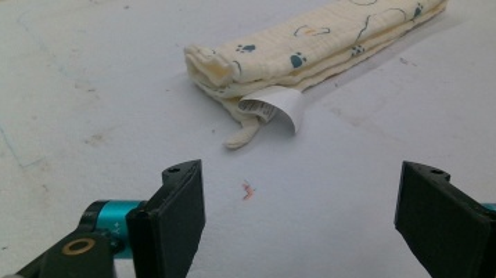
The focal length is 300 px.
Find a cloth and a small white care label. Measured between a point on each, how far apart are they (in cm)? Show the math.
Cloth: at (313, 46), depth: about 22.5 cm
Small white care label: at (276, 98), depth: about 19.3 cm
Difference in the image plane: about 5.5 cm
Depth difference = 22.5 - 19.3 = 3.2 cm
Total distance = sqrt(difference in the image plane^2 + depth difference^2) = sqrt(5.5^2 + 3.2^2) = 6.4 cm
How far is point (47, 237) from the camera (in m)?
0.152
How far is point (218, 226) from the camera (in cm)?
15.8
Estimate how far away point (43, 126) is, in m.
0.201
